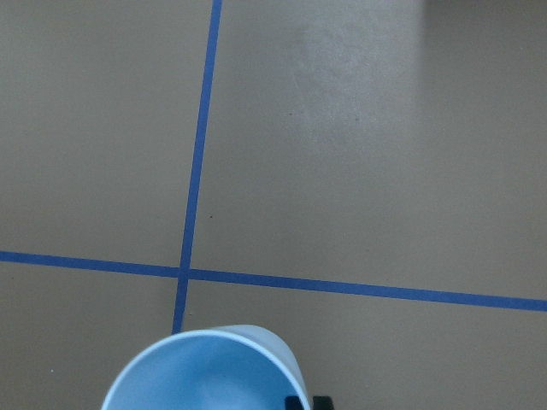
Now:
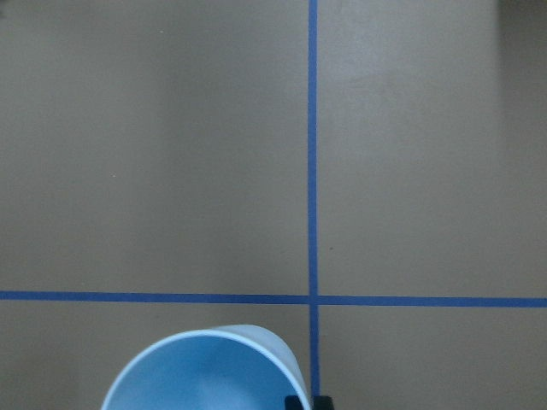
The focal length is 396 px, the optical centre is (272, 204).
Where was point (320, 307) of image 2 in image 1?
[189, 281]
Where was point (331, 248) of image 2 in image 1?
[210, 217]
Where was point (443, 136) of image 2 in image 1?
[351, 101]
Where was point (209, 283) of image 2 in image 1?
[72, 244]
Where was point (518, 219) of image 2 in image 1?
[426, 202]
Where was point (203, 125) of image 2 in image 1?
[90, 69]
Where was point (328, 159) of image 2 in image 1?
[220, 117]
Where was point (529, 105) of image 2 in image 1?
[453, 73]
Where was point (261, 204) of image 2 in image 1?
[140, 161]
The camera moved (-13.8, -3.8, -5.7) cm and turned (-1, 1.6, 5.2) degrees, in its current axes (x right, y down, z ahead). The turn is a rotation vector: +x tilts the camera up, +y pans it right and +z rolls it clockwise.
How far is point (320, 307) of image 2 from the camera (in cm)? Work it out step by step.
In image 1: (189, 281)
Lens distortion: small
With the camera's turn undone = (189, 281) rotated by (1, -1.6, -5.2) degrees = (185, 282)
Parallax in x = 185 - 320 = -135 px
Pixels from centre = 185 - 272 = -87 px
Depth = (focal length × move right - pixels from centre × move ahead) / parallax = (396 × (-13.8) - (-87) × (-5.7)) / (-135) = (-5464.8 - 495.9) / (-135) = -5960.7 / (-135) = 44.2 cm
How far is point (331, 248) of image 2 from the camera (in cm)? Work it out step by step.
In image 1: (210, 217)
Lens distortion: small
With the camera's turn undone = (210, 217) rotated by (1, -1.6, -5.2) degrees = (200, 216)
Parallax in x = 200 - 331 = -131 px
Pixels from centre = 200 - 272 = -72 px
Depth = (focal length × move right - pixels from centre × move ahead) / parallax = (396 × (-13.8) - (-72) × (-5.7)) / (-131) = (-5464.8 - 410.4) / (-131) = -5875.2 / (-131) = 44.8 cm
